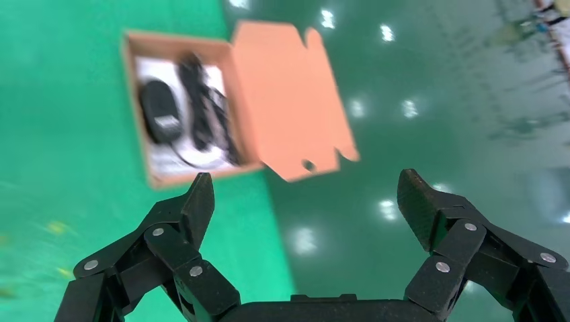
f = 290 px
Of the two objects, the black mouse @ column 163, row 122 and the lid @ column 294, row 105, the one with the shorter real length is the black mouse.
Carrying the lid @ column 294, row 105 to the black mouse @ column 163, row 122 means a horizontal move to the left in the frame.
